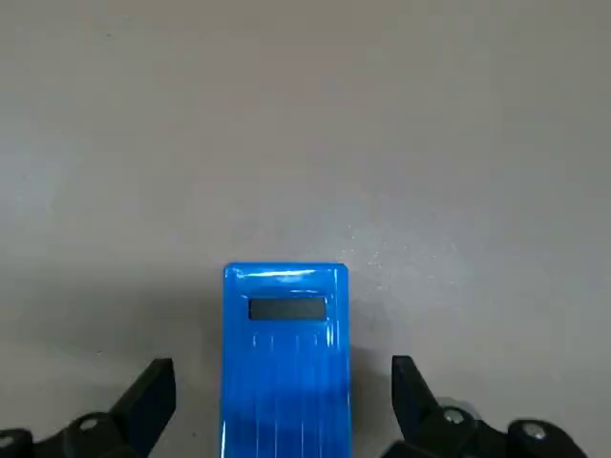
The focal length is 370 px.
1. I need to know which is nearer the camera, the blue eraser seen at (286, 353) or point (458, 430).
Point (458, 430)
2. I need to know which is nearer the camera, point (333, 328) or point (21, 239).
Point (333, 328)
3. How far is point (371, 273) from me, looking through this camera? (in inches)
7.1 inches
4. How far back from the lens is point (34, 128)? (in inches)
7.4 inches
